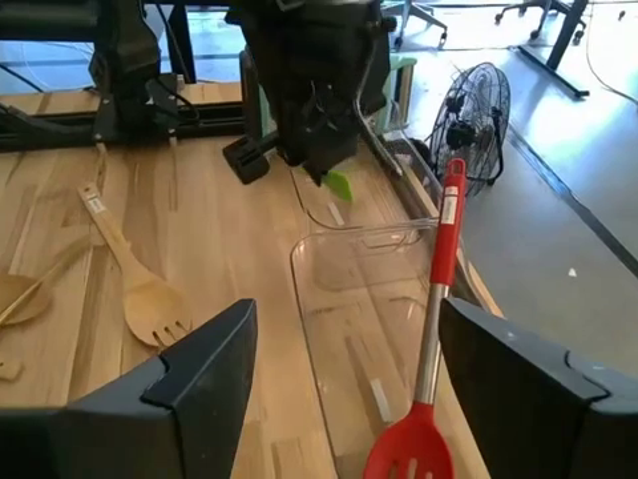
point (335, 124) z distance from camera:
387 millimeters
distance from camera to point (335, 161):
412 millimeters
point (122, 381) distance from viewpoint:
64 millimeters
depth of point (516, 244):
1803 millimeters
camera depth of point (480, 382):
86 millimeters
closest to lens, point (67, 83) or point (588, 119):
point (67, 83)
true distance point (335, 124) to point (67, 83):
672 millimeters
